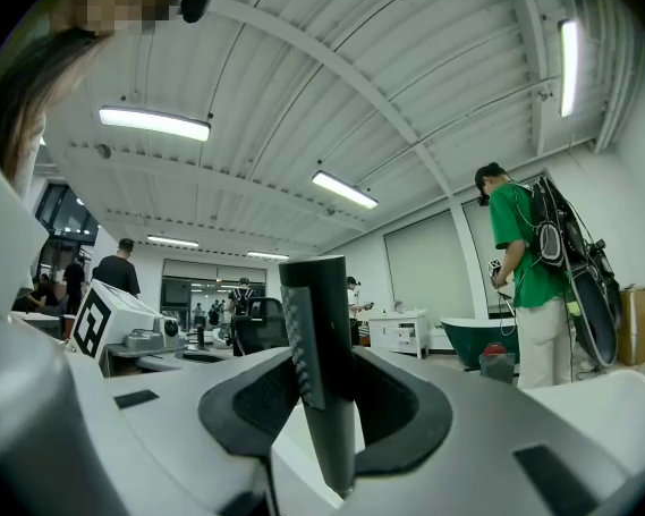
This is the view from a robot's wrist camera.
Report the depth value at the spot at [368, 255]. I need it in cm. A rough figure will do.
404
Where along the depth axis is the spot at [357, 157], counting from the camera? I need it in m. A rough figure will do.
2.12
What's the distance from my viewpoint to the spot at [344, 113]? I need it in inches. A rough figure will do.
60
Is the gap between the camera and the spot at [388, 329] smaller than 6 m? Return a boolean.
true
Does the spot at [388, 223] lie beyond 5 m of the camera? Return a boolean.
false
